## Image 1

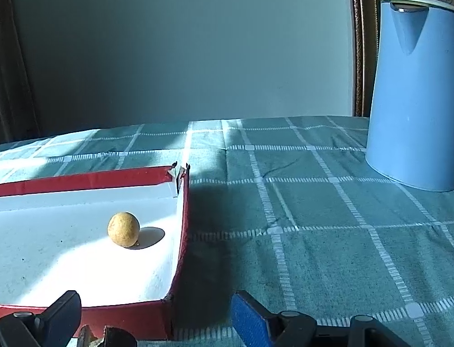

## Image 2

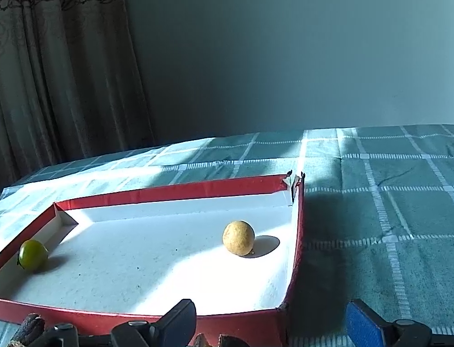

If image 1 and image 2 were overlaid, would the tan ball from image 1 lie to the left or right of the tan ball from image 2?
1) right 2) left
2
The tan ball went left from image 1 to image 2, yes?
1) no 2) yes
1
